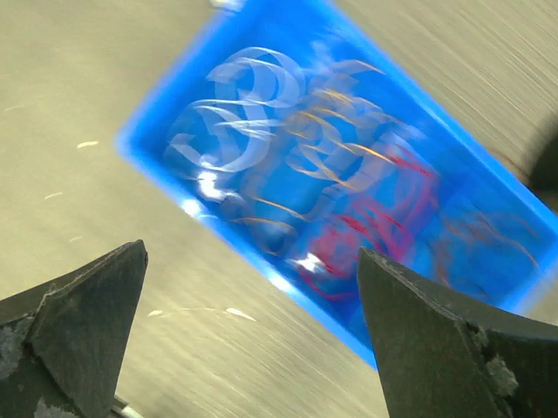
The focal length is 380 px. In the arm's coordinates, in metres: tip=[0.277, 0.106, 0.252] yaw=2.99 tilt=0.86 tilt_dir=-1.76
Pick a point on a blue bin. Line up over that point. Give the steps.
Blue bin: pixel (291, 138)
Spot straight below the gripper: (244, 221)
Gap right in the image ~ 0.047 m
Gap up in the image ~ 0.084 m
Image right, in the arm's axes = (cos(yaw), sin(yaw)) = (cos(2.99), sin(2.99)) = (-0.989, 0.151)
Image up, in the arm's axes = (-sin(yaw), cos(yaw)) = (-0.151, -0.989)
Move = gap right * image right + gap up * image up = 0.047 * (-0.989, 0.151) + 0.084 * (-0.151, -0.989) = (-0.059, -0.076) m
New position = tip + move = (0.277, 0.106) + (-0.059, -0.076) = (0.218, 0.030) m
Length of the move = sqrt((-0.059)**2 + (-0.076)**2) = 0.096 m
Lined up to begin with (within 0.02 m)? 0.096 >= 0.02, so no
